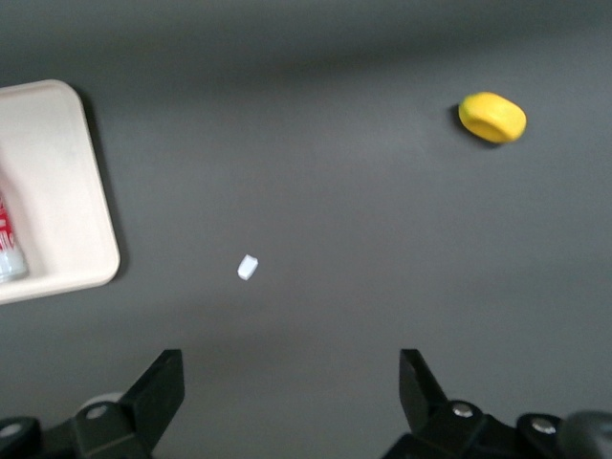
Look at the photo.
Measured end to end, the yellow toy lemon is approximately 0.084m.
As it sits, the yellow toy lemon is 0.052m tall.
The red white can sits 0.484m from the camera.
